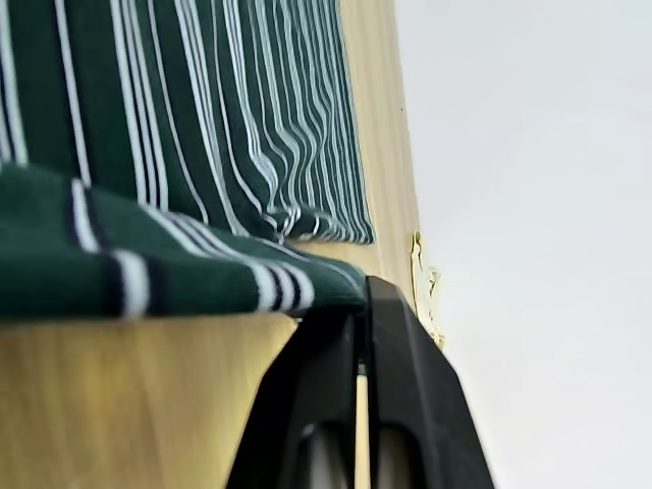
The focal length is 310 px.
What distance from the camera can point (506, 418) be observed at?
669 millimetres

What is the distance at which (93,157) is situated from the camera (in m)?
0.098

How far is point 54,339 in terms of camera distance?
3.63 inches

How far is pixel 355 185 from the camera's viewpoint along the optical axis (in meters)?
0.319

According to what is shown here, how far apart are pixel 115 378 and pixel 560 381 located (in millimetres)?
766

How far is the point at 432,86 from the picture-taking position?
0.633 meters

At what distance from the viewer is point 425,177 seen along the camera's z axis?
2.176ft

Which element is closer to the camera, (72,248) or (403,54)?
(72,248)

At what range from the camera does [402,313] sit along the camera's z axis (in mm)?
73

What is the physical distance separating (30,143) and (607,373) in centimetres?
83.0

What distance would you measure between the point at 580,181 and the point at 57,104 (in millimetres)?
724

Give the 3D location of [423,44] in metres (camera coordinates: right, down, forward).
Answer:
(0.189, -0.441, 0.629)

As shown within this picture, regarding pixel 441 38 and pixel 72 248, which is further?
pixel 441 38

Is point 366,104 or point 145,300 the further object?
point 366,104

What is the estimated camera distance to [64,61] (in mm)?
90

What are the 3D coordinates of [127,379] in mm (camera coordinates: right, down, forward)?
(-68, 40, 104)

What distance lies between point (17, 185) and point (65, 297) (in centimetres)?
3.1
